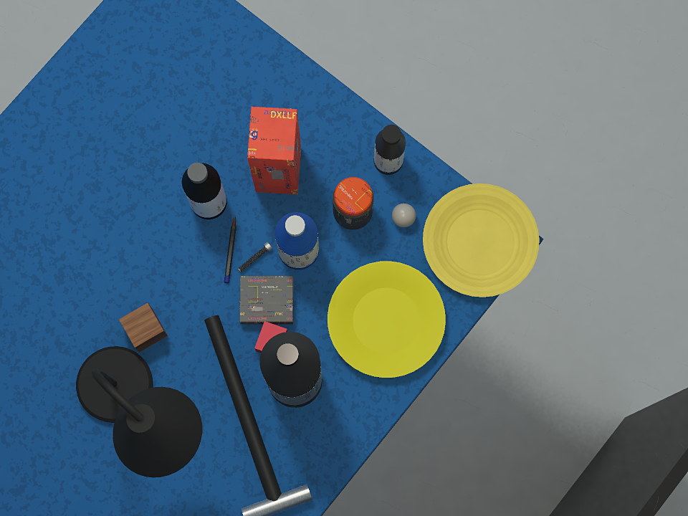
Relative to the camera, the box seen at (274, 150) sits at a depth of 7.0 ft.
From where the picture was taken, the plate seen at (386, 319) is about 7.5 ft away.
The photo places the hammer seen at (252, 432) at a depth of 7.3 ft.
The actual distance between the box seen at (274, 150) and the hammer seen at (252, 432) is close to 1.5 ft.
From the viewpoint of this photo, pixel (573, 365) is 10.2 ft away.
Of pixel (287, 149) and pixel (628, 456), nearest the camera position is pixel (287, 149).
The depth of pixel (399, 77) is 10.6 ft.
